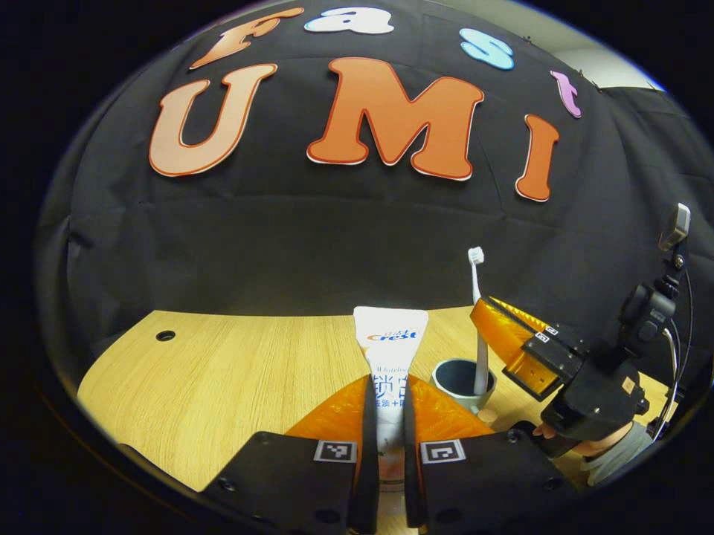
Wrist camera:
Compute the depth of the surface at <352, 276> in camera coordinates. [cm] It's roughly 58.3 centimetres from the lens.
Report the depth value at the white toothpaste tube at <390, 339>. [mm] Approximately 136 millimetres.
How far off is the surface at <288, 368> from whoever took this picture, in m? 0.391 metres or so.
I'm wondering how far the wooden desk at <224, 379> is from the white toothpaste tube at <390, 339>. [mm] I'd say 367 millimetres.
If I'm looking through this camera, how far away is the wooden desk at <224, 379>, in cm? That's 32.6 centimetres.
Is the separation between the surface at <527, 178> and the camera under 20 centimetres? No
